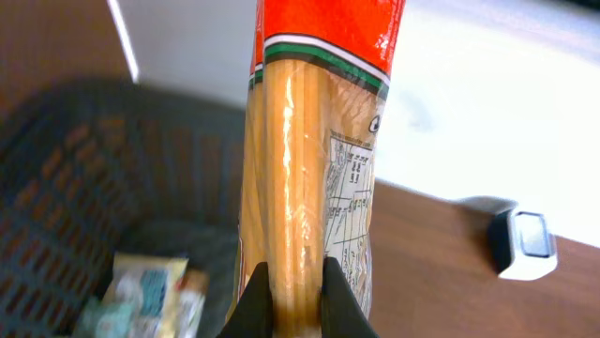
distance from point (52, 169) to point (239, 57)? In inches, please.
12.6 inches

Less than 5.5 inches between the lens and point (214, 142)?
no

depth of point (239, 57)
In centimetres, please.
51.3 centimetres

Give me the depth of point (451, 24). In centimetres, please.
40.4 centimetres

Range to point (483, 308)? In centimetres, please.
56.0 centimetres

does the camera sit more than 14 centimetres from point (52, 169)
yes

